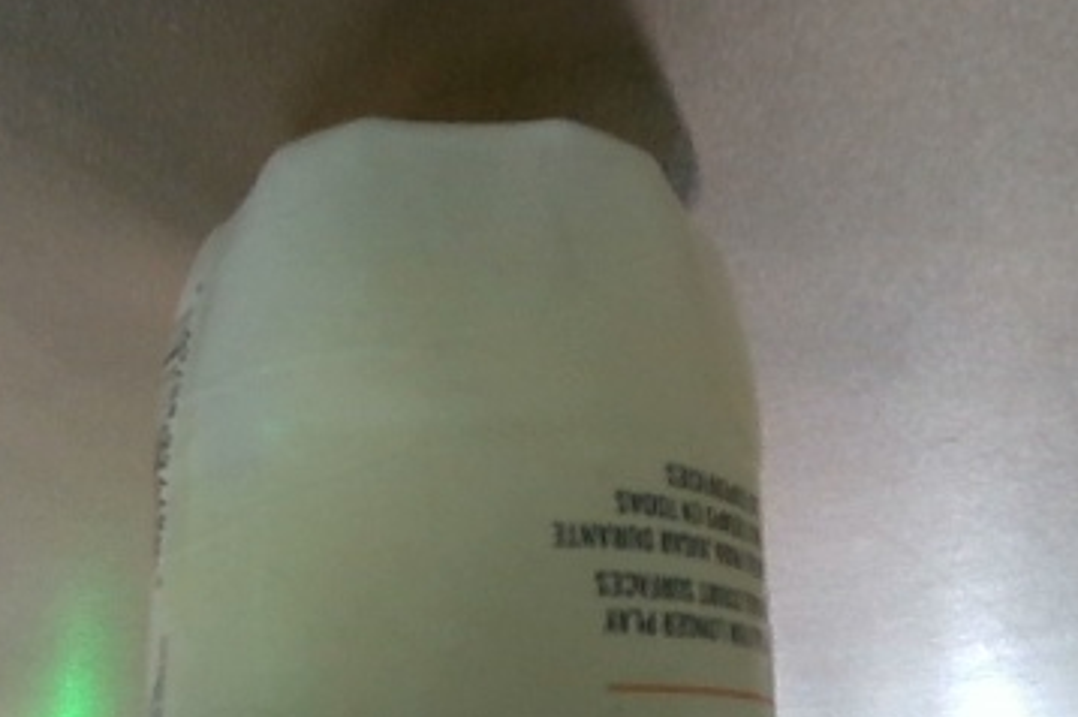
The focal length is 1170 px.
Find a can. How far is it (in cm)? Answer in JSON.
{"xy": [462, 649], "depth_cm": 10.4}
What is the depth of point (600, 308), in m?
0.116
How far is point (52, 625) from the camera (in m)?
0.361
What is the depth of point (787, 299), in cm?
18.3
